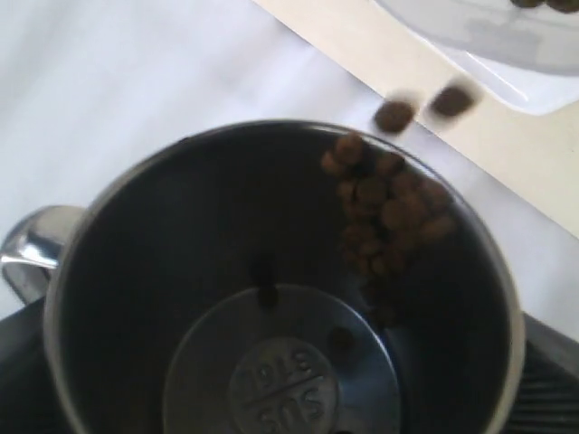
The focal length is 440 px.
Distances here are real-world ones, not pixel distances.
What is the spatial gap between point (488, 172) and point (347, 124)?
0.586 feet

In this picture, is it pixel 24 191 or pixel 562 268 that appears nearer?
pixel 562 268

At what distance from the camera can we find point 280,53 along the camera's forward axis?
0.575m

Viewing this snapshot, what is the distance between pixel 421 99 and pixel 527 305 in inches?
10.39

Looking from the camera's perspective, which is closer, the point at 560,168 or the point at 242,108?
the point at 560,168

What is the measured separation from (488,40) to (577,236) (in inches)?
20.39

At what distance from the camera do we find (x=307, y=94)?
565 millimetres

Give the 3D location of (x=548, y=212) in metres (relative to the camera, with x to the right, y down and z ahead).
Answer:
(0.306, 0.018, 0.528)

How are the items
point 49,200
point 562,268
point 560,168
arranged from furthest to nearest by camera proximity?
1. point 49,200
2. point 562,268
3. point 560,168

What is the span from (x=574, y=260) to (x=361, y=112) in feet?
0.983

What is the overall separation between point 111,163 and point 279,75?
0.240 m

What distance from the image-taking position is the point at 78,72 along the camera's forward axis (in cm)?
58.8

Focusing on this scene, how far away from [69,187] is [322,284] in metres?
0.535

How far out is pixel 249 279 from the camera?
0.381ft

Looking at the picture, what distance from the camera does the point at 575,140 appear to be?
40.8 centimetres

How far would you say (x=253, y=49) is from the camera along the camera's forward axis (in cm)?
57.7

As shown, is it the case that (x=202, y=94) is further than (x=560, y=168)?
Yes

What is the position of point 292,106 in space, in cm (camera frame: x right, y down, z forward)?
(0.6, -11.5, 56.3)

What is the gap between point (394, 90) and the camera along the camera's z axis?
0.544m

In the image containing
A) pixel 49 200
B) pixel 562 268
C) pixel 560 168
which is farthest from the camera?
pixel 49 200

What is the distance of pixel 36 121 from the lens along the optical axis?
0.583 metres

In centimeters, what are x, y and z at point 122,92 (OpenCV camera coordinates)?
(-21.4, -13.5, 58.0)

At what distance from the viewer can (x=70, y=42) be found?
1.948 feet
